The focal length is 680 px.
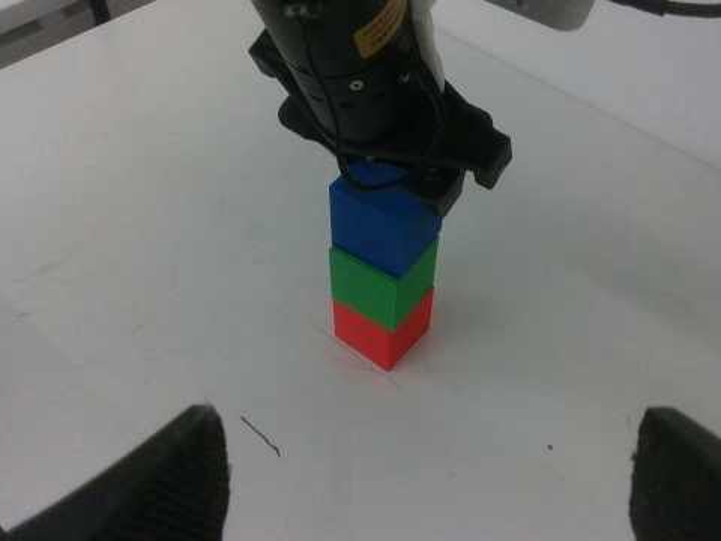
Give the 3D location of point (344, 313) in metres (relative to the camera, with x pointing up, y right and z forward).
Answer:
(-0.029, -0.011, 0.461)

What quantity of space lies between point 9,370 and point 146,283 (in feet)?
0.354

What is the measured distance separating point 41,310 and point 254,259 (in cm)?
15.7

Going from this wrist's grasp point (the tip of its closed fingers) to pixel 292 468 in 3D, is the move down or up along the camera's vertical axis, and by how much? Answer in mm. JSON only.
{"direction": "down", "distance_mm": 92}

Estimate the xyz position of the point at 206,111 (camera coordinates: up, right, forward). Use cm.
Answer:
(15.2, -14.7, 66.0)

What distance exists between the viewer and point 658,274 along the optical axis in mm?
542

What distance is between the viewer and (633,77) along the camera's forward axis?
0.642m

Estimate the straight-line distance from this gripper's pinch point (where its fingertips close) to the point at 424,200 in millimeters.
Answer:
236

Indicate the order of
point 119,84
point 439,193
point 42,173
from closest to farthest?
point 439,193 < point 42,173 < point 119,84

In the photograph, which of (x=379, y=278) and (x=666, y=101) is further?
(x=666, y=101)

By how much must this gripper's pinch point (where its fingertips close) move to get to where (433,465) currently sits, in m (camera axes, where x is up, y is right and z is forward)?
(-0.092, 0.035, 0.313)

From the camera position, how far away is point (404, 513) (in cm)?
41.2

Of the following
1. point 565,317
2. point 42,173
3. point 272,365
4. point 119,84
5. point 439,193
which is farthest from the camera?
point 119,84

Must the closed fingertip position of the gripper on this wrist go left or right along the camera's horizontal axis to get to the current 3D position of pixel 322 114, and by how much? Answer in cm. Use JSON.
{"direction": "left", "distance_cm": 2.9}

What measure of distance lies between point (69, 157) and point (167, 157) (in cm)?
8.4

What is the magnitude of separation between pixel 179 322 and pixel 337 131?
25.2 cm

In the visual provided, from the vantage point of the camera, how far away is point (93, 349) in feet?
1.590

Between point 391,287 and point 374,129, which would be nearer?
point 374,129

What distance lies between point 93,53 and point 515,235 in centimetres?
47.5

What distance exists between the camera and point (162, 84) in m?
0.685

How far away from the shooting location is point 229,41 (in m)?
0.739

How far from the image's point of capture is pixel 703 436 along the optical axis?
10.1 centimetres

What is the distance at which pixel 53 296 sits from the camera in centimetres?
51.4

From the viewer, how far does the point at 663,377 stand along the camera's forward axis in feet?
1.568

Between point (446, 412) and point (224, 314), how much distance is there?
178mm

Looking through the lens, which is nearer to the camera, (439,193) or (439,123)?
(439,123)

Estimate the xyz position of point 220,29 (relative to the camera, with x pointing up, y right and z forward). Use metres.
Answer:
(0.264, -0.154, 0.755)
